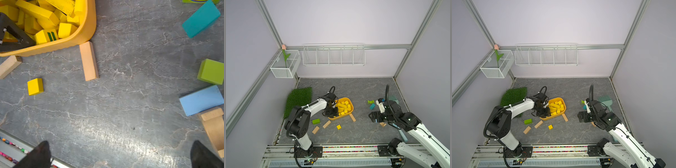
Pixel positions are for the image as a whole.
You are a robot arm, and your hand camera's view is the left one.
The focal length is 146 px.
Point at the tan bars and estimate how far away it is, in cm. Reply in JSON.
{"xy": [88, 60], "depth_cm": 29.8}
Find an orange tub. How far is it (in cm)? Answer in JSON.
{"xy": [87, 15], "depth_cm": 26.2}
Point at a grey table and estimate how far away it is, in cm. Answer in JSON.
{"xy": [112, 121], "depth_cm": 28.5}
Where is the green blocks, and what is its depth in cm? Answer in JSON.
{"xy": [212, 71], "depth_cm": 22.2}
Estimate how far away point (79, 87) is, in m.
0.314
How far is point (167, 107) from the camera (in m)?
0.261
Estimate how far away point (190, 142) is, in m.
0.245
